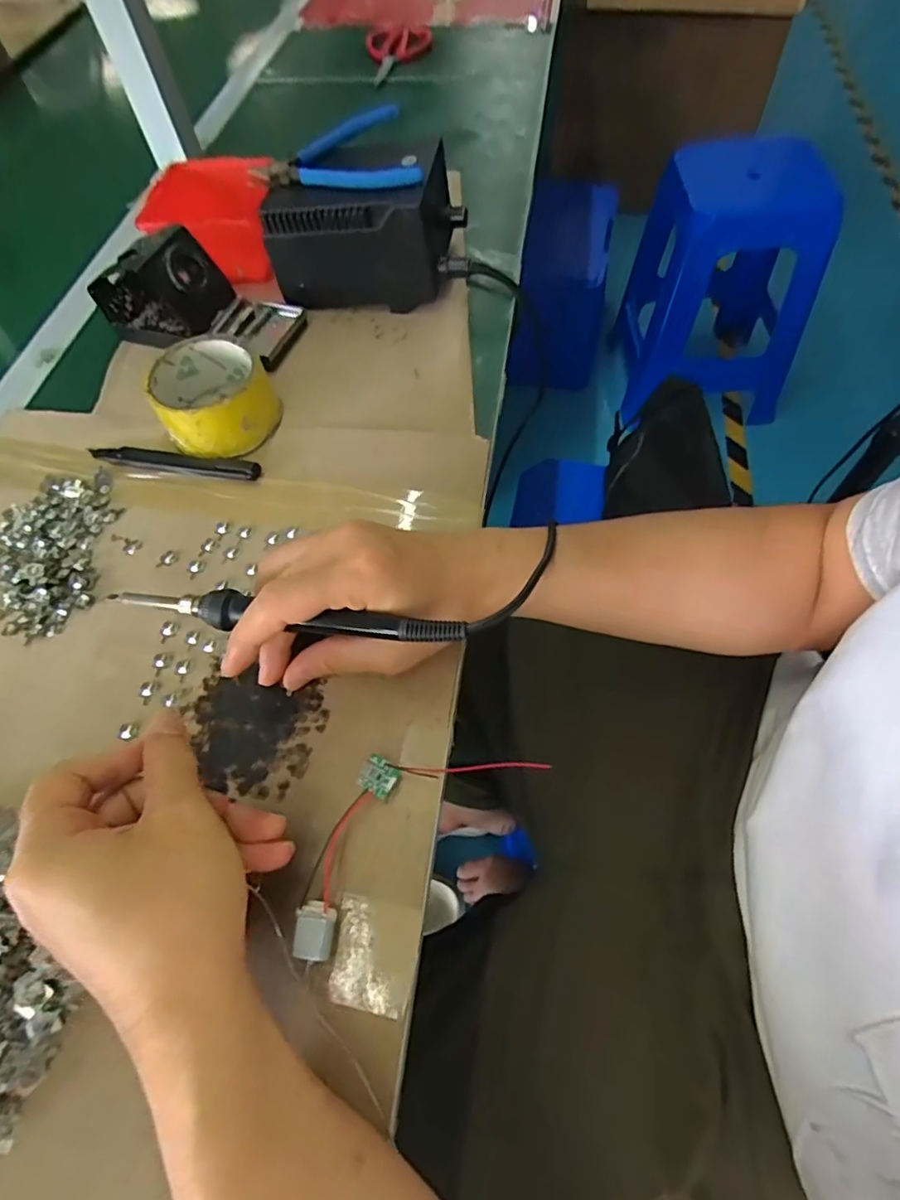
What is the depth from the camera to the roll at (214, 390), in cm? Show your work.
Edge pixels: (147, 398), (279, 398)
True size parallel to the image plane ≈ 10.0 cm
Apparent size = 279 - 147 = 132 px
Focal length ≈ 570 px
Distance = focal length × true size / apparent size = 570 × 10.0 / 132 = 43.2 cm
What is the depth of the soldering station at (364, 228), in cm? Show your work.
Edge pixels: (261, 224), (466, 224)
True size parallel to the image plane ≈ 17.8 cm
Apparent size = 466 - 261 = 205 px
Distance = focal length × true size / apparent size = 570 × 17.8 / 205 = 49.5 cm
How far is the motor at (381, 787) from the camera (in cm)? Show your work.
Edge pixels: (293, 955), (548, 766)
True size parallel to the image plane ≈ 16.5 cm
Apparent size = √((548 - 293)² + (955 - 766)²) = 317 px
Distance = focal length × true size / apparent size = 570 × 16.5 / 317 = 29.7 cm
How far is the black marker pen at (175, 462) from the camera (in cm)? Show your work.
Edge pixels: (89, 453), (262, 472)
True size parallel to the image plane ≈ 13.0 cm
Apparent size = √((262 - 89)² + (472 - 453)²) = 174 px
Distance = focal length × true size / apparent size = 570 × 13.0 / 174 = 42.6 cm
